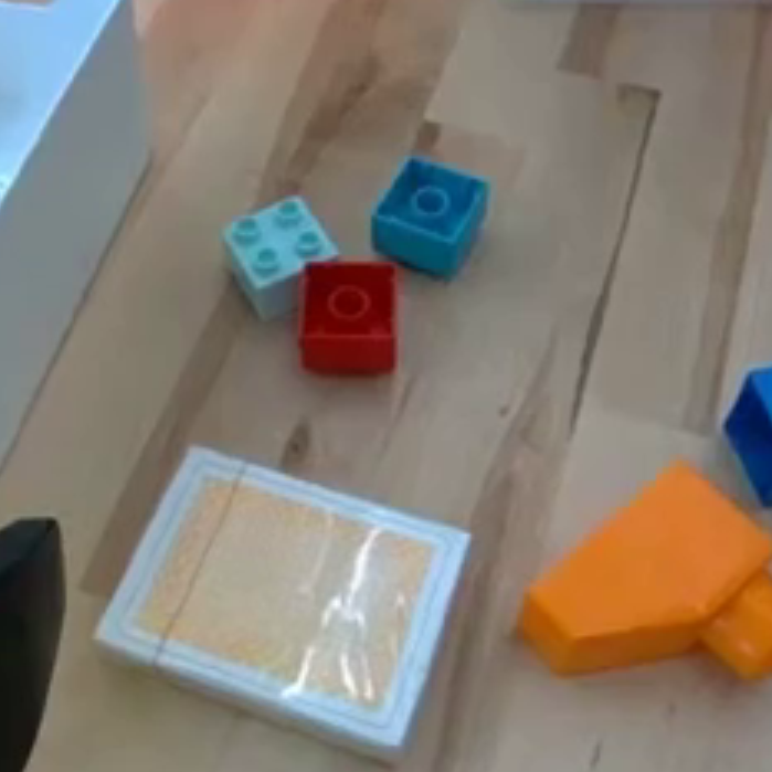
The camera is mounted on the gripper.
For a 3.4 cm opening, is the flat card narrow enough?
No.

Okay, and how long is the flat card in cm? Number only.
9.5

